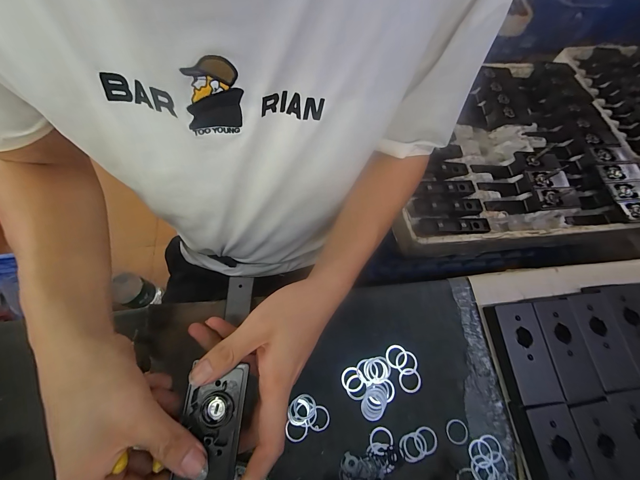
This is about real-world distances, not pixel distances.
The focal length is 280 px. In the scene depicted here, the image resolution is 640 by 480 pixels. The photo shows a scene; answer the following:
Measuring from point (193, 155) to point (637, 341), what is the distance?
530 mm

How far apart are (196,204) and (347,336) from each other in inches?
9.02

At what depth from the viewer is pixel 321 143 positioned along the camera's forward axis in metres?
0.26

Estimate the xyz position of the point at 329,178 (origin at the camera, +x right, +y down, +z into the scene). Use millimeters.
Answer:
(10, -68, 310)

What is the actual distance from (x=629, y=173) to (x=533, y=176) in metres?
0.23

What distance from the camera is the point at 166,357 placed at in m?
0.31

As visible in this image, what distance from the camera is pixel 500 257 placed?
86.5 cm

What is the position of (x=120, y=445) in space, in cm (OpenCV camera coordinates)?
(-13.5, 14.0, 19.0)

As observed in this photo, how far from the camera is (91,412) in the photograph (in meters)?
0.18

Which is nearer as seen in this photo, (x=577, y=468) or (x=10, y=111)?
(x=10, y=111)

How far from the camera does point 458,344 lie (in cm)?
34.2

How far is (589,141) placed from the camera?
65.6 cm

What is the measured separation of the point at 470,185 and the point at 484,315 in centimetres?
35.9

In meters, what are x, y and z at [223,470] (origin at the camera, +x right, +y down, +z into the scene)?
(-0.076, 0.183, 0.222)

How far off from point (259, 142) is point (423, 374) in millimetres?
310

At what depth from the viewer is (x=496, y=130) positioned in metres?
0.69

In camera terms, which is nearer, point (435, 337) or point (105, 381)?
point (105, 381)

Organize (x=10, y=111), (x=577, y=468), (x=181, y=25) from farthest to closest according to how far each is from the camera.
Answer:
1. (x=577, y=468)
2. (x=10, y=111)
3. (x=181, y=25)

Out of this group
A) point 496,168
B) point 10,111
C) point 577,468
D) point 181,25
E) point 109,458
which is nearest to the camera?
point 181,25

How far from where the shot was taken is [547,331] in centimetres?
32.7

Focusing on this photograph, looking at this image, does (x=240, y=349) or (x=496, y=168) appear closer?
(x=240, y=349)

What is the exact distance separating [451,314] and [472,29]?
0.30 meters

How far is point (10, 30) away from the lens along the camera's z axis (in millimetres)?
166
